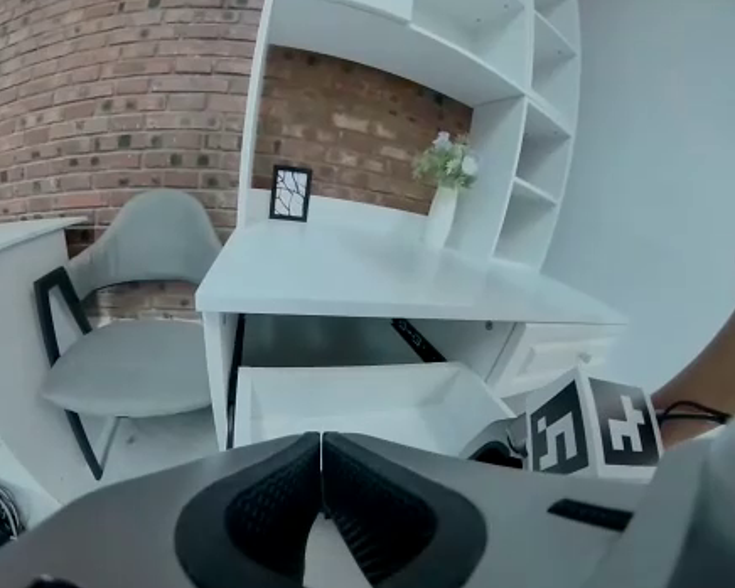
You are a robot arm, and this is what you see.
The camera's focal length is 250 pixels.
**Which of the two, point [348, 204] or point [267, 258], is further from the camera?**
Point [348, 204].

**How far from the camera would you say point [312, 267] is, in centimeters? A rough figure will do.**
28 centimeters.

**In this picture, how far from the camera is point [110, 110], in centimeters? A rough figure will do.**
42 centimeters.

